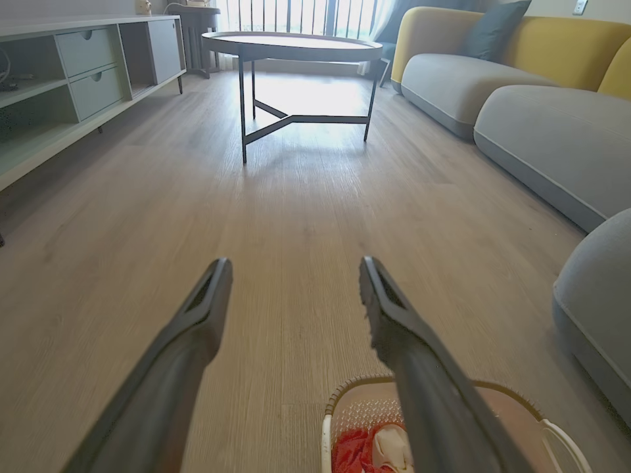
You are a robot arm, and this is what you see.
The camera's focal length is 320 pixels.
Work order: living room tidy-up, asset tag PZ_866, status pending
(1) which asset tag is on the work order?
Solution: The asset tag is PZ_866.
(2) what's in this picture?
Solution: A living room floor seen between two gripper fingers, with a basket holding red and cream items in front, a round coffee table, a grey and yellow sofa on the right and a low TV cabinet on the left.
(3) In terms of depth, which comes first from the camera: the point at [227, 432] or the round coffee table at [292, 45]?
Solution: point at [227, 432]
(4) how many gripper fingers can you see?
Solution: Two gripper fingers are visible.
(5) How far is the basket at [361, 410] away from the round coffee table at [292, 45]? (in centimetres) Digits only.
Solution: 116.6
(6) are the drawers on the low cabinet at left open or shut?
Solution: The drawers are shut.
